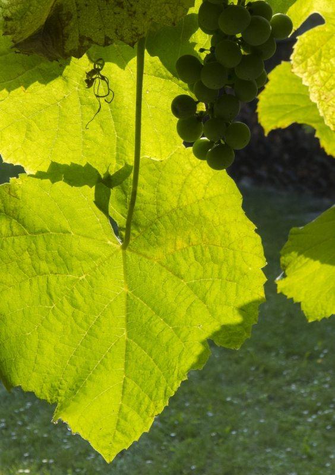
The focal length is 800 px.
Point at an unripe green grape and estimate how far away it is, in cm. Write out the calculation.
Pixel: (234, 19)
Edge pixels: (220, 28), (247, 11)
Span in pixels = √((247 - 220)² + (28 - 11)²) = 32 px
True span ≈ 1.3 cm
Distance = focal length × true span / span in pixels = 800 × 1.3 / 32 = 32.5 cm
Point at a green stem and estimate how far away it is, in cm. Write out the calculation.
Pixel: (137, 141)
Edge pixels: (125, 249), (144, 37)
Span in pixels = √((144 - 125)² + (249 - 37)²) = 213 px
True span ≈ 10.0 cm
Distance = focal length × true span / span in pixels = 800 × 10.0 / 213 = 37.6 cm
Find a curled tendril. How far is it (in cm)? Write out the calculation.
Pixel: (96, 83)
Edge pixels: (88, 127), (97, 59)
Span in pixels = √((97 - 88)² + (127 - 59)²) = 69 px
True span ≈ 3.3 cm
Distance = focal length × true span / span in pixels = 800 × 3.3 / 69 = 38.3 cm
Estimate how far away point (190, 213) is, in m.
0.398
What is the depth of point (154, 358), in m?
0.407
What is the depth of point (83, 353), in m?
0.406
